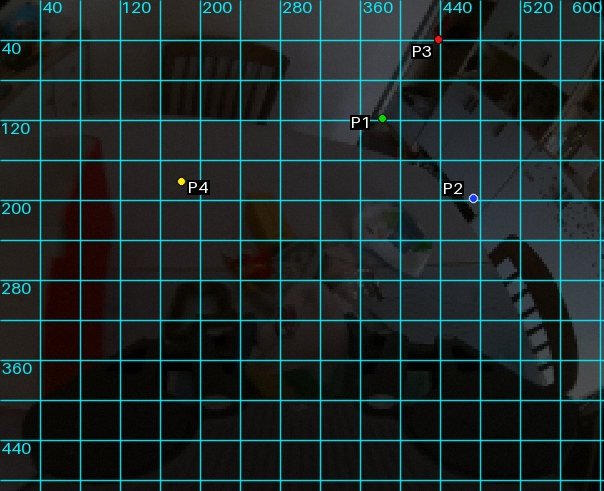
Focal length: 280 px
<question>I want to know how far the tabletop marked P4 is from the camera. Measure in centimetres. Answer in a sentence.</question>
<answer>The camera is separated from the tabletop marked P4 by 32 cm.</answer>
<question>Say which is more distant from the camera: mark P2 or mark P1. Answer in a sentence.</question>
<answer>Measured from the camera, the farther of mark P2 and mark P1 is mark P1.</answer>
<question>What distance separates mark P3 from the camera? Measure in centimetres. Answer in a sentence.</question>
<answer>The distance from the camera to mark P3 is 201 cm.</answer>
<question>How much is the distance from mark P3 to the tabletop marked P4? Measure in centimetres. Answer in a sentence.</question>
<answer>The actual distance between mark P3 and the tabletop marked P4 is close to 310 cm.</answer>
